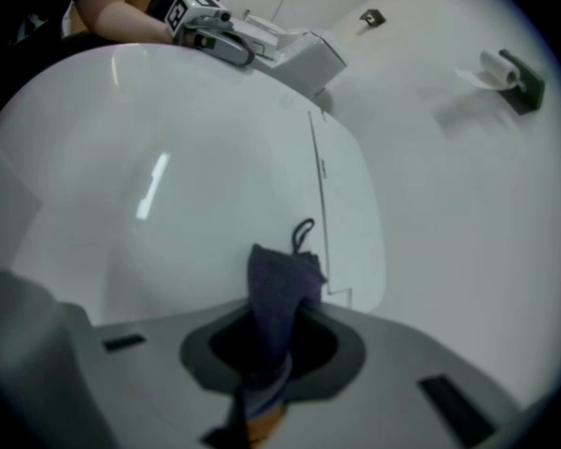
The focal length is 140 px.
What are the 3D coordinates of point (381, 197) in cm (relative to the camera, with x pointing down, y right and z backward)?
(-8.6, 32.2, -40.9)

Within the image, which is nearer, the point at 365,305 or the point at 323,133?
the point at 365,305

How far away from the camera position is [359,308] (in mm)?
173

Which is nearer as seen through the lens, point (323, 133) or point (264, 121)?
point (264, 121)

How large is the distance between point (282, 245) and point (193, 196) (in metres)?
0.08

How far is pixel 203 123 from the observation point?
0.352 ft

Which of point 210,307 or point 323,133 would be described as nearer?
point 210,307

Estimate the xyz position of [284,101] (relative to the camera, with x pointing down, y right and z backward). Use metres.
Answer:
(-0.194, 0.008, -0.187)

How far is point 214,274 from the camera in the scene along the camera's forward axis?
3.54 inches

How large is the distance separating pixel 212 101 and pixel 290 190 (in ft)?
0.43

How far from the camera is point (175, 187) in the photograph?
8.6cm

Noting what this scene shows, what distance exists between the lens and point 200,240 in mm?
90

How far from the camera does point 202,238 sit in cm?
9.1

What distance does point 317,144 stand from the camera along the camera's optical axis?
0.20 metres

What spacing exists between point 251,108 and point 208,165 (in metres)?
0.10

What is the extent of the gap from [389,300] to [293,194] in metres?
0.42

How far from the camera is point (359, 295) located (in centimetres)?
17.7

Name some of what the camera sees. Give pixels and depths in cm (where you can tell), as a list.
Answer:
- cloth (279, 290)
- lid (187, 178): 9.2 cm
